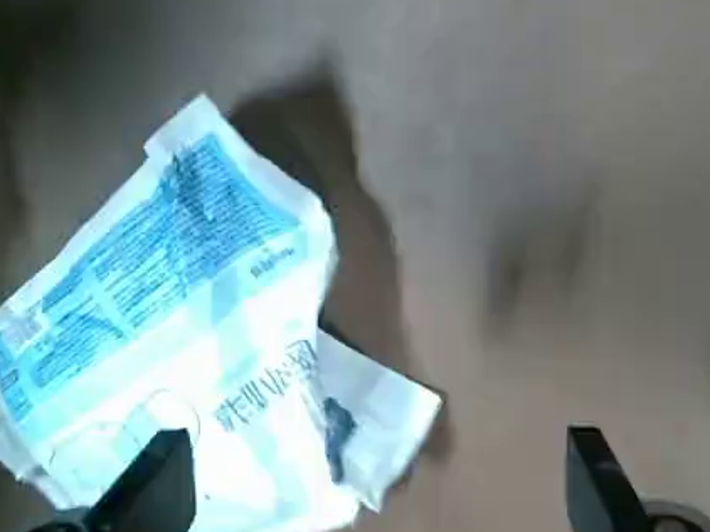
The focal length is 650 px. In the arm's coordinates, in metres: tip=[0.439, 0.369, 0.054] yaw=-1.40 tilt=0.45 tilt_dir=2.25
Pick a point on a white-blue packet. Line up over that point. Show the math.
White-blue packet: pixel (169, 340)
Where the gripper would land: (459, 336)
Offset right in the image: about -0.098 m
Offset up in the image: about -0.013 m
Image right, in the arm's axes = (cos(yaw), sin(yaw)) = (cos(-1.40), sin(-1.40)) = (0.170, -0.985)
Image up, in the arm's axes = (-sin(yaw), cos(yaw)) = (0.985, 0.170)
Move = offset right * image right + offset up * image up = -0.098 * (0.170, -0.985) + (-0.013) * (0.985, 0.170) = (-0.029, 0.094) m
Goal = tip + move = (0.439, 0.369) + (-0.029, 0.094) = (0.410, 0.463) m
Distance to move = sqrt((-0.029)^2 + 0.094^2) = 0.098 m
Lined up already (within 0.02 m)? 0.098 >= 0.02, so no
